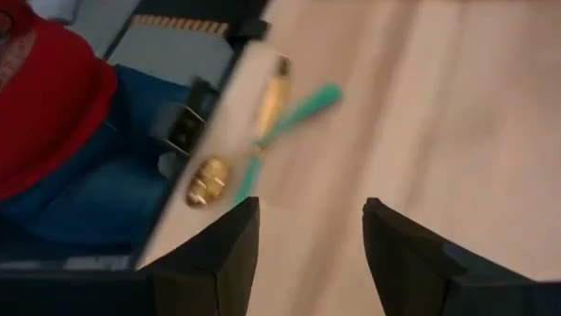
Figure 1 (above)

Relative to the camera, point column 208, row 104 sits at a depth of 34 centimeters.
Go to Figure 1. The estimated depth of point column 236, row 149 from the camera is 33 centimeters.
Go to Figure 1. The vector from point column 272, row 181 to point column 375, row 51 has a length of 17 centimeters.
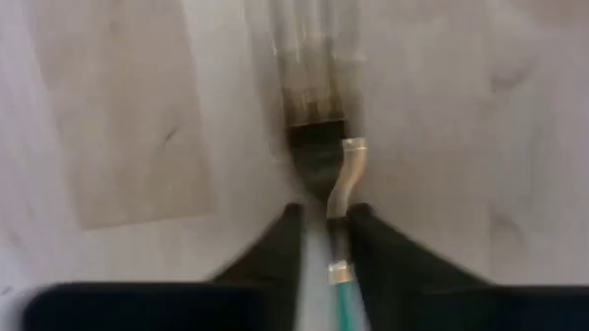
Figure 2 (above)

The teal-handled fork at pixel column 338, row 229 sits 10 centimeters from the camera.
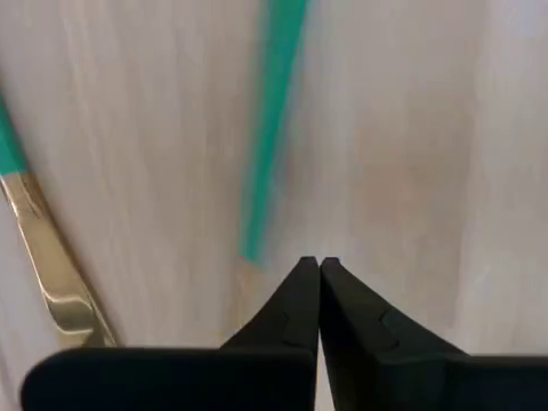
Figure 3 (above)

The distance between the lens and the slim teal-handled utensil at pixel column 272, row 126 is 13 centimeters.
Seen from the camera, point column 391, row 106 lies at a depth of 13 centimeters.
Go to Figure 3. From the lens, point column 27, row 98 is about 12 centimeters away.
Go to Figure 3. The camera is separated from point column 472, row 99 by 13 centimeters.
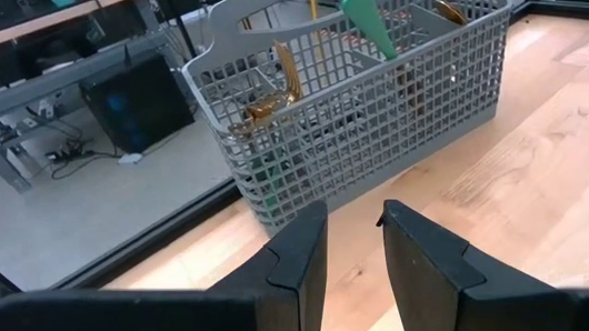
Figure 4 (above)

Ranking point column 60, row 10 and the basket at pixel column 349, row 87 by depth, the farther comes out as point column 60, row 10.
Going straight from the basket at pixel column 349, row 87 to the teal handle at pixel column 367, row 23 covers 6 centimeters.
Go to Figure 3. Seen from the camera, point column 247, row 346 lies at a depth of 6 centimeters.
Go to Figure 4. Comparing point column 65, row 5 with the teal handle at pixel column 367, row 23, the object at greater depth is point column 65, row 5.
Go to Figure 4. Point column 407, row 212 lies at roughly 9 centimeters from the camera.
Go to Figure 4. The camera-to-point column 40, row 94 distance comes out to 211 centimeters.
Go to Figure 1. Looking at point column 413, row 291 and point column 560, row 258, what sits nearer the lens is point column 413, row 291.
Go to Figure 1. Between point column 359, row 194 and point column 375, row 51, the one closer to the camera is point column 359, row 194.
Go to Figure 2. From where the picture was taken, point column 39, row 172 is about 9 centimeters away.
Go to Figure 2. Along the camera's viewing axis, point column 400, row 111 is 9 centimeters out.
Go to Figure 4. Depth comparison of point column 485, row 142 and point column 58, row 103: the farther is point column 58, row 103.
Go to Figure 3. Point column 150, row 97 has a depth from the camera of 12 centimeters.
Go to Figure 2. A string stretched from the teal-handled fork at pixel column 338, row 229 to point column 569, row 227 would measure 7 centimeters.
